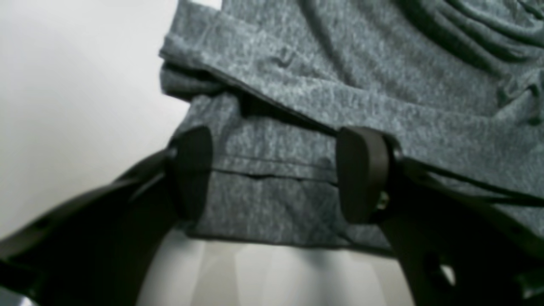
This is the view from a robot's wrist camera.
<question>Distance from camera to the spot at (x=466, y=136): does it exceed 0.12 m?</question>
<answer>Yes</answer>
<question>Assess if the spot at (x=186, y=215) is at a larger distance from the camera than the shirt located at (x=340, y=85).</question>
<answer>No</answer>
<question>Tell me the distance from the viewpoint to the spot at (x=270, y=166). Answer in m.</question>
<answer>About 0.138 m</answer>
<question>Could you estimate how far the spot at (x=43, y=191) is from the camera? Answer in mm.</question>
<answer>About 121 mm</answer>
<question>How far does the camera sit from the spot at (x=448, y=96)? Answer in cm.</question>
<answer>About 18.5 cm</answer>
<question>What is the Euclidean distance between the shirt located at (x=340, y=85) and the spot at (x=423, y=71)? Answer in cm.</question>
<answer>About 8.7 cm</answer>
